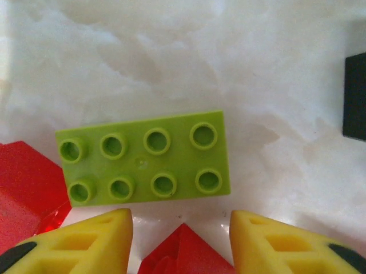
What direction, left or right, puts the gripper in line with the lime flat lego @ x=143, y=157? Left!
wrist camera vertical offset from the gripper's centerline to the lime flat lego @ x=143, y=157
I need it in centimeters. Just 3.0 cm up.
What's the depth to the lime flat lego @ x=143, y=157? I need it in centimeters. I'd say 8.1 cm.
